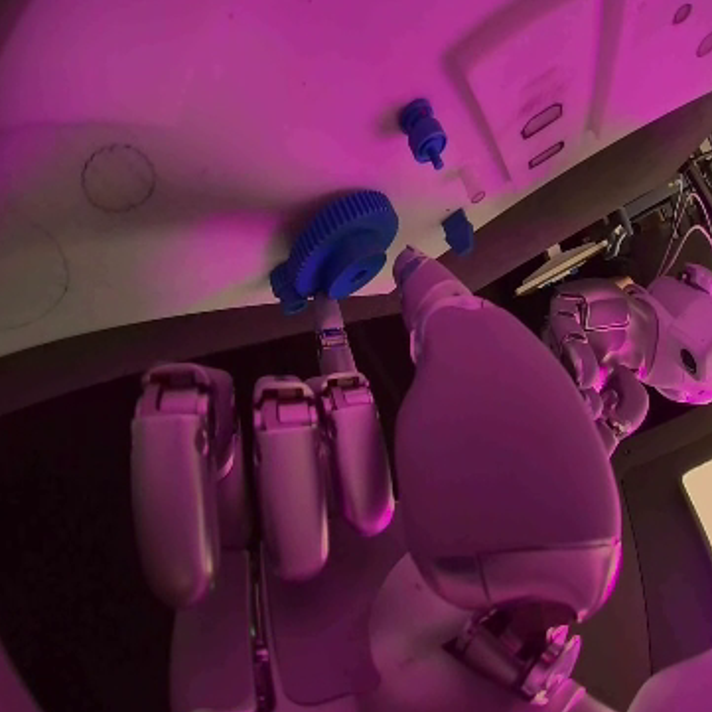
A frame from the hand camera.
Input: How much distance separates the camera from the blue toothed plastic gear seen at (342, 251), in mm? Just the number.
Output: 120
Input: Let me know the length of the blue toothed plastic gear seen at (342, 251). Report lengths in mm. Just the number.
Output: 77
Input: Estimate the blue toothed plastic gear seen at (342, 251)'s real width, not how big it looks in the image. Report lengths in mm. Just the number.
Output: 38
